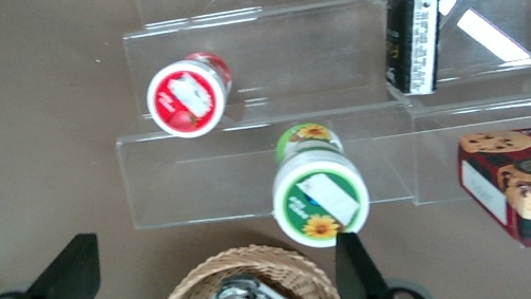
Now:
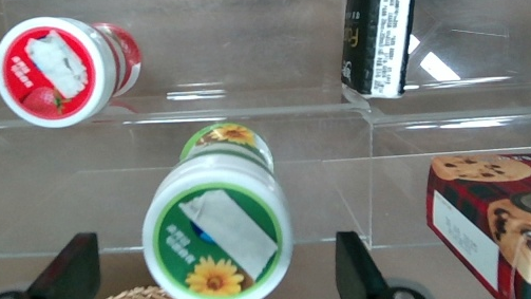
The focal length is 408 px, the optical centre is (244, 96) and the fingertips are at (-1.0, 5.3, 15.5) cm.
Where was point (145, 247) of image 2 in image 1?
[276, 211]
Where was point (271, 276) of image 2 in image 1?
[356, 223]
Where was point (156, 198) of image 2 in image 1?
[280, 181]
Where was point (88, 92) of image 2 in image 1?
[212, 112]
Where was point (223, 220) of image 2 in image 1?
[325, 191]
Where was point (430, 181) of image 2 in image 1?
[459, 154]
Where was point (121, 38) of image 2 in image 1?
[218, 64]
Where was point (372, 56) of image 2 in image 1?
[409, 65]
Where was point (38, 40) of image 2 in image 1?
[176, 80]
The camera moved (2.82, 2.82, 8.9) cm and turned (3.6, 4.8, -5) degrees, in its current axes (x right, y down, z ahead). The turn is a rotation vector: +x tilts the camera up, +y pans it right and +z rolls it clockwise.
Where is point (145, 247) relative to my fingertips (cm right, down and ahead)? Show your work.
In image 1: (276, 211)
Lens distortion: small
Without the rotation = (276, 211) rotated by (-3.6, -4.8, 5) degrees = (231, 240)
Parallax in x = 231 - 145 = 86 px
Pixels from centre = 231 - 244 = -13 px
Depth = (focal length * move right - pixels from centre * move ahead) / parallax = (408 * 2.82 - (-13) * 8.9) / 86 = (1150.56 - (-115.7)) / 86 = 1266.26 / 86 = 14.7 cm
Right of the camera = (x - centre x) * depth / focal length = (145 - 244) * 14.7 / 408 = -3.6 cm
Down from the camera = (y - centre y) * depth / focal length = (247 - 96) * 14.7 / 408 = 5.4 cm
Offset = (right, down, depth) - fingertips = (-3.6, 5.4, 14.7) - (-1.0, 5.3, 15.5) = (-2.6, 0.1, -0.8) cm
Between the fingers? maybe
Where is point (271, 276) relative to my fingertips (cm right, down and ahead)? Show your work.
In image 1: (356, 223)
Lens distortion: small
Without the rotation = (356, 223) rotated by (-3.6, -4.8, 5) degrees = (310, 257)
Parallax in x = 310 - 271 = 39 px
Pixels from centre = 310 - 244 = 66 px
Depth = (focal length * move right - pixels from centre * move ahead) / parallax = (408 * 2.82 - 66 * 8.9) / 39 = (1150.56 - 587.4) / 39 = 563.16 / 39 = 14.4 cm
Right of the camera = (x - centre x) * depth / focal length = (271 - 244) * 14.4 / 408 = 1.0 cm
Down from the camera = (y - centre y) * depth / focal length = (276 - 96) * 14.4 / 408 = 6.4 cm
Offset = (right, down, depth) - fingertips = (1.0, 6.4, 14.4) - (-1.0, 5.3, 15.5) = (2.0, 1.1, -1.1) cm
Between the fingers? yes
